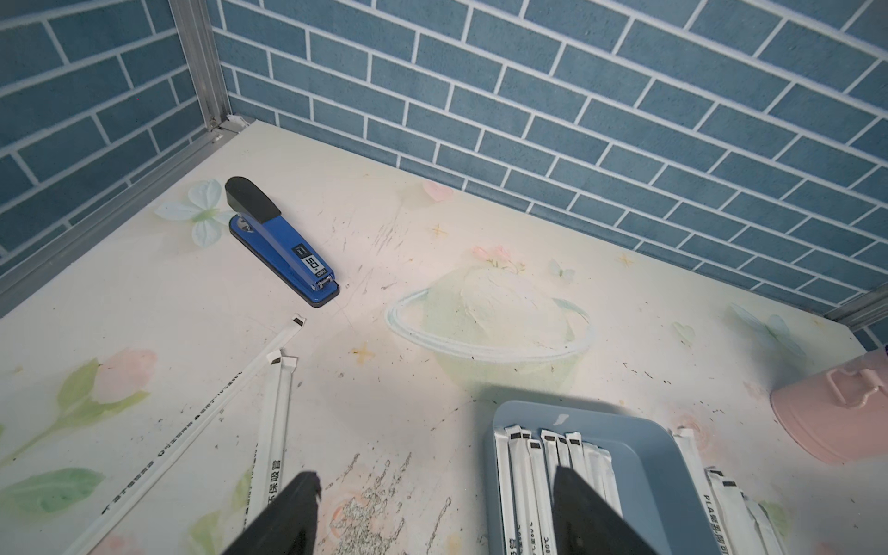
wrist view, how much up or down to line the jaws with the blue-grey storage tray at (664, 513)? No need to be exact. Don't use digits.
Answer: Down by eight inches
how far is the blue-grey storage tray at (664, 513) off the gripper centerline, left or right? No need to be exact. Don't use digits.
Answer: Right by eight inches
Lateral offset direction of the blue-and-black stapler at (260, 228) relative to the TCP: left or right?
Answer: Left
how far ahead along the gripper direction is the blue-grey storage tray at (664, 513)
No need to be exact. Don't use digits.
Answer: Four inches
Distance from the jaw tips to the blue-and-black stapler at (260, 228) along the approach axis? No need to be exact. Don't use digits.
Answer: Ten inches
